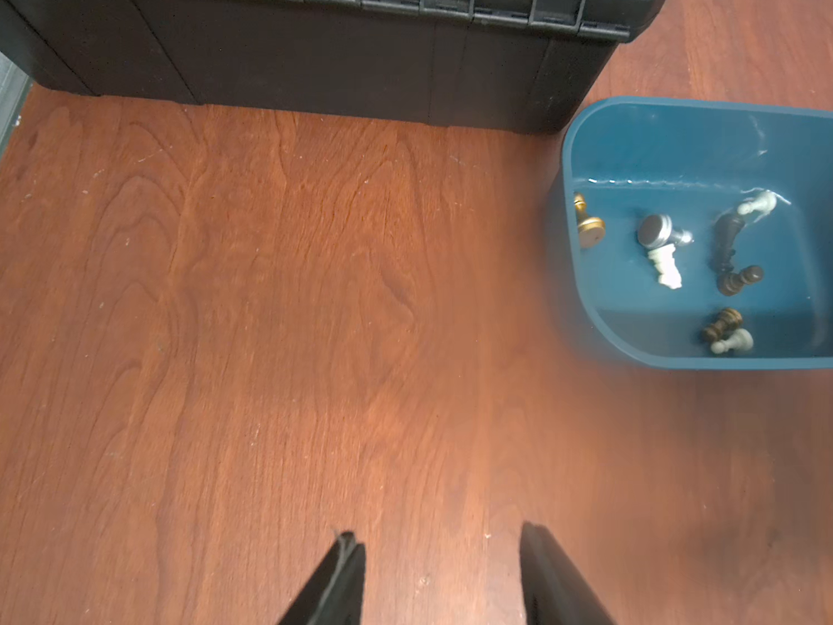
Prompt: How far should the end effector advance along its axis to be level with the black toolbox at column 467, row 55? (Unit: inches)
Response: 8.4 inches

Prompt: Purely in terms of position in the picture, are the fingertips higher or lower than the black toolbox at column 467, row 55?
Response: lower

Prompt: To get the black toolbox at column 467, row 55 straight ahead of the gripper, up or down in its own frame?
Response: up

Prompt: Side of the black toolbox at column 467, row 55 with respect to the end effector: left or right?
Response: right

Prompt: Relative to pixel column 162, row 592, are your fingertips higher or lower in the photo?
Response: higher

